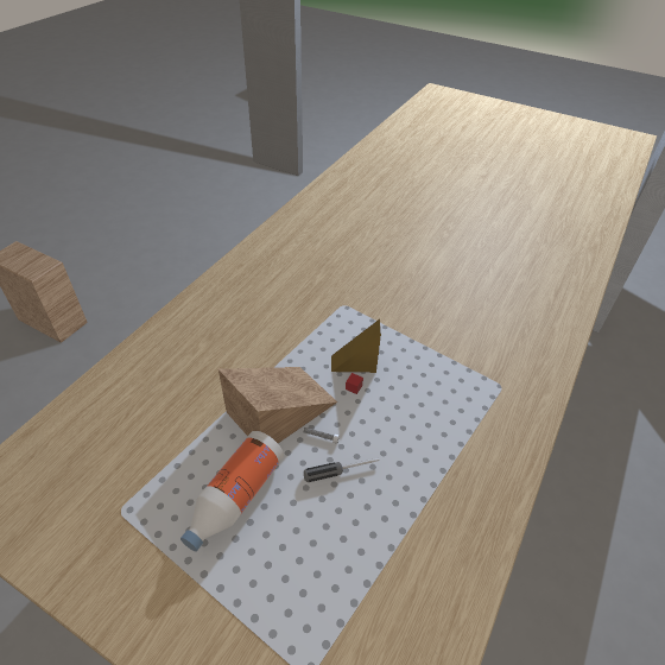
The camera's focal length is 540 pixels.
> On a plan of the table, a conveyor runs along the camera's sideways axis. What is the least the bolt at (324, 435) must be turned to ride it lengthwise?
17 deg
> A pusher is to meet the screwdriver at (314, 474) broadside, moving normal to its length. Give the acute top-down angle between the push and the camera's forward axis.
15 deg
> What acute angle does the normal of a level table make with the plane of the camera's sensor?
45 deg
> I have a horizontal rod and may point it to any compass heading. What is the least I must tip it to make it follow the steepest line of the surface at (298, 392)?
35 deg
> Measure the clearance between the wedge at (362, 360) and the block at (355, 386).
2 centimetres
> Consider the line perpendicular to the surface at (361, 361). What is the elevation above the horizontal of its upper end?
0 deg
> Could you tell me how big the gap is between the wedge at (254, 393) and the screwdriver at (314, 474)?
7 centimetres
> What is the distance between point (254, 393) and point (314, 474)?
16 centimetres
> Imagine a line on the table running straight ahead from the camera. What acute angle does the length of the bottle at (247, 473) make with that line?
29 deg
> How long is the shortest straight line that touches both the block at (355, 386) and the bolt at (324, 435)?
10 centimetres
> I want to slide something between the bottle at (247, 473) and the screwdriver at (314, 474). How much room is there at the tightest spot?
4 centimetres
